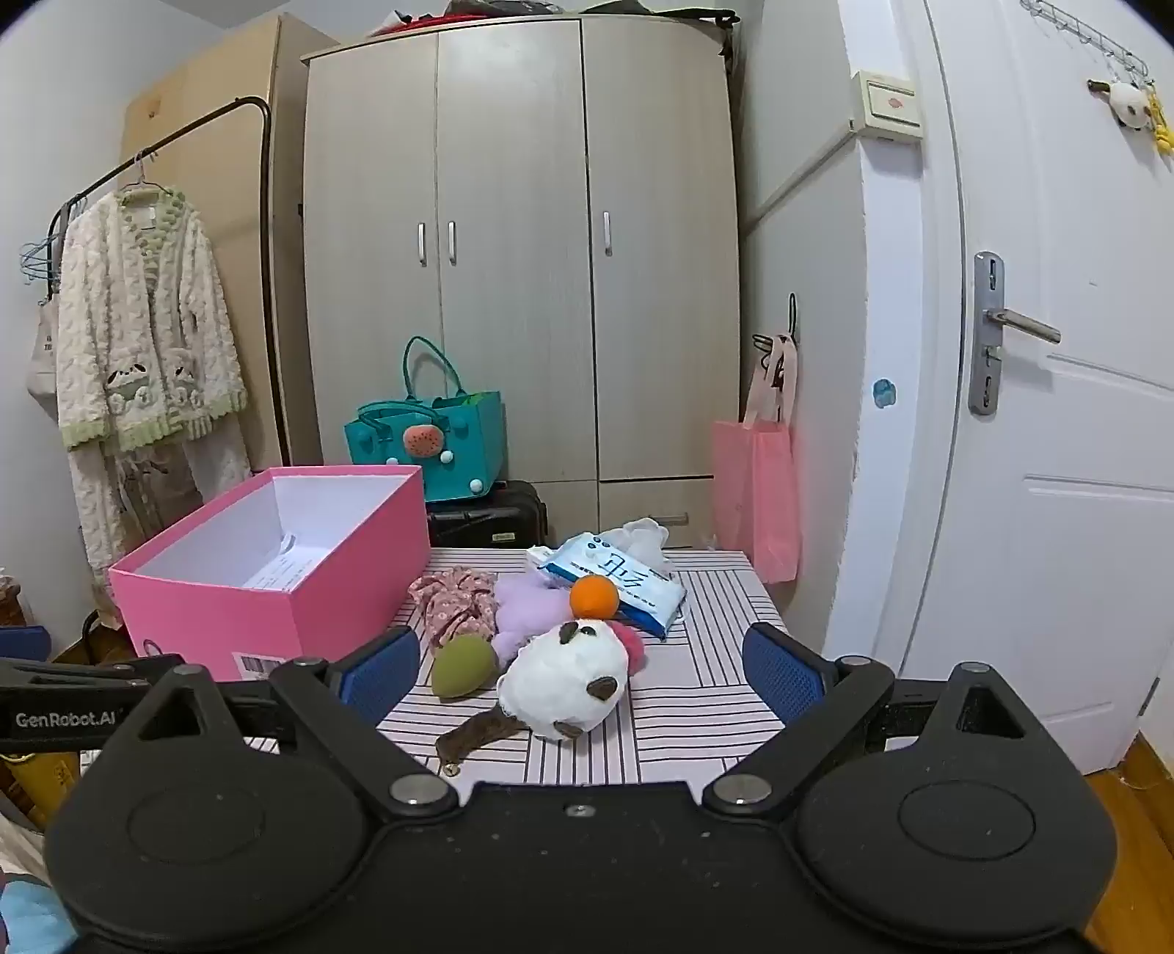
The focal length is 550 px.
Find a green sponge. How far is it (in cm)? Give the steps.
Pixel: (461, 664)
Edge pixels: (453, 639), (471, 695)
Size in the image = sqrt((471 - 453)^2 + (695 - 639)^2) = 59 px
Physical size: about 4.2 cm
Depth = focal length * physical size / size in the image = 550 * 4.2 / 59 = 39.2 cm
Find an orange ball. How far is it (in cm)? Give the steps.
Pixel: (594, 596)
Edge pixels: (569, 596), (618, 598)
Size in the image = sqrt((618 - 569)^2 + (598 - 596)^2) = 49 px
Physical size: about 3.8 cm
Depth = focal length * physical size / size in the image = 550 * 3.8 / 49 = 42.7 cm
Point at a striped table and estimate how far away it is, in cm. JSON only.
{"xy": [698, 704], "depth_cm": 36.7}
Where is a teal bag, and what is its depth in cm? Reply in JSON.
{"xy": [434, 439], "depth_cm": 104.2}
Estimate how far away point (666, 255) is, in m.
1.12
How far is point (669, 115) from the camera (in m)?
1.00
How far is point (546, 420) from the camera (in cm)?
125.0
